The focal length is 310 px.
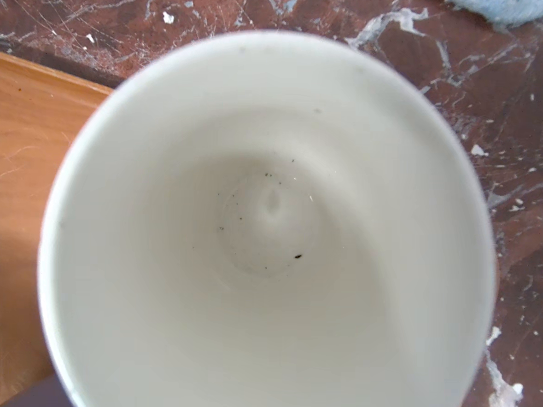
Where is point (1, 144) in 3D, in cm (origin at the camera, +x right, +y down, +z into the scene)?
(-14.3, -2.9, 15.7)

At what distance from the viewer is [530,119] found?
0.543 ft

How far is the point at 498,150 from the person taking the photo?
0.17 meters

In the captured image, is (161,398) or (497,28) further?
(497,28)

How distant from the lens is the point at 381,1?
6.36 inches

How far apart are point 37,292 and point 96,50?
124 mm

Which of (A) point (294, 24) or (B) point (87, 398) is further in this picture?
(A) point (294, 24)

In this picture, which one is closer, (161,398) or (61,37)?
(161,398)

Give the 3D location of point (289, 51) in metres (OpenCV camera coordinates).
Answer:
(0.003, -0.024, 0.054)

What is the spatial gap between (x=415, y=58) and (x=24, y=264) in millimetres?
228

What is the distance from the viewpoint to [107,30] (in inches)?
6.26

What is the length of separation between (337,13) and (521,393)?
208mm

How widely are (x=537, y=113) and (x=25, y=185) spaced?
26.7 centimetres

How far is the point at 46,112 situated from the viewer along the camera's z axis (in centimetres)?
15.7

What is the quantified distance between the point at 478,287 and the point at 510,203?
139mm

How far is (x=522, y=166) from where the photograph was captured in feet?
0.55

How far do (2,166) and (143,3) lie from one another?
109 mm

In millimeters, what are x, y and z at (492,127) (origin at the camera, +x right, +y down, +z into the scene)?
(112, -36, 165)

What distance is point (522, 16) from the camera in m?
0.16

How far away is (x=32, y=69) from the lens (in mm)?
145

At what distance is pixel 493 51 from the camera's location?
0.16 metres
